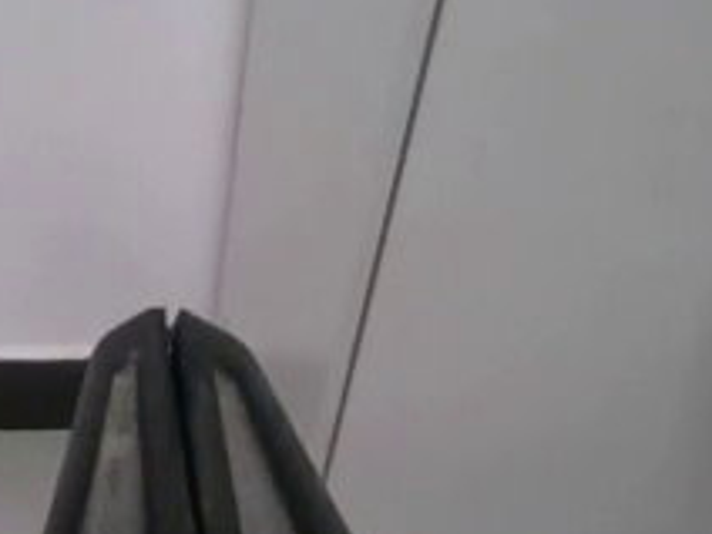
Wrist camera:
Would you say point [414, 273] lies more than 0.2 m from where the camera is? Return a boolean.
True
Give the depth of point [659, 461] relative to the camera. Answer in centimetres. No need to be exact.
51 cm.
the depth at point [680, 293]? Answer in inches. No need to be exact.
18 in.
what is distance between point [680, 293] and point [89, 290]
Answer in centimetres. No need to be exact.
33 cm.
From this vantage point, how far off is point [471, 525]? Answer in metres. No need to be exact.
0.51 m.
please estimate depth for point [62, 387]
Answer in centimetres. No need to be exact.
66 cm.
